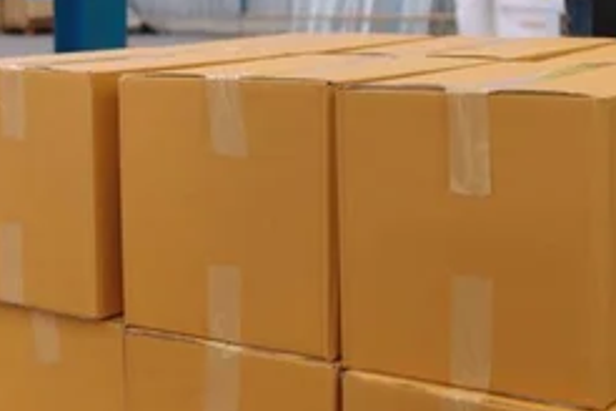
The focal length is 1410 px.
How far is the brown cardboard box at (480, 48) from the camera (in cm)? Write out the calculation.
Endpoints: (380, 48), (598, 48)
Actual size ≈ 32.3 cm
Size in pixels = 598 - 380 = 218 px
Depth = focal length * actual size / size in pixels = 1410 * 32.3 / 218 = 208.9 cm
